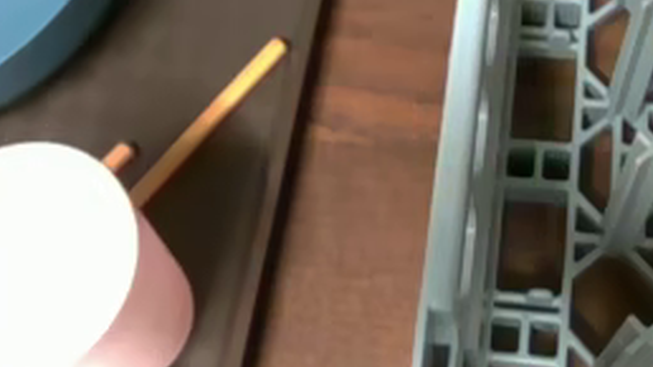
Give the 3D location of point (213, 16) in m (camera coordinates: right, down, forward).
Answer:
(-0.050, -0.075, 0.381)

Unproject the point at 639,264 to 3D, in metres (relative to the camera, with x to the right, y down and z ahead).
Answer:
(0.112, 0.029, 0.284)

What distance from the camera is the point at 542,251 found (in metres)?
0.305

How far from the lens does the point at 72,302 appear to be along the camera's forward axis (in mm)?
245

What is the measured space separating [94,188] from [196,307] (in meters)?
0.085

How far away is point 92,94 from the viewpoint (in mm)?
377

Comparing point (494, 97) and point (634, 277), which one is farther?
point (634, 277)

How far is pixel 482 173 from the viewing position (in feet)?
0.835

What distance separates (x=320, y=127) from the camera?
1.153 ft

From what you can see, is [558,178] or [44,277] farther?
[558,178]

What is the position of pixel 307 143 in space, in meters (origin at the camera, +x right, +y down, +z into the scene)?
(-0.007, -0.017, 0.350)

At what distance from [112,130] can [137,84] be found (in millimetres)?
24

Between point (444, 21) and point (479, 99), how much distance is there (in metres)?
0.131

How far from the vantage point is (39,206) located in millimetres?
261

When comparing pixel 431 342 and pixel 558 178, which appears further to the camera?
pixel 558 178

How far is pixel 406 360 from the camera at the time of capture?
30.5 centimetres

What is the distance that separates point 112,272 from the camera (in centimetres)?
24.7

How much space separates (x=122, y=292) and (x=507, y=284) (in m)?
0.141

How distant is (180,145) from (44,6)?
0.344 feet

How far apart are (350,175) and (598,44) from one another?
11.5 centimetres

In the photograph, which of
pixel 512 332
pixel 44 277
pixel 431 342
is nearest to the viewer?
pixel 431 342

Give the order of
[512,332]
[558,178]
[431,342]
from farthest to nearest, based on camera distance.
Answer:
1. [558,178]
2. [512,332]
3. [431,342]

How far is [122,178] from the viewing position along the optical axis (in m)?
0.357
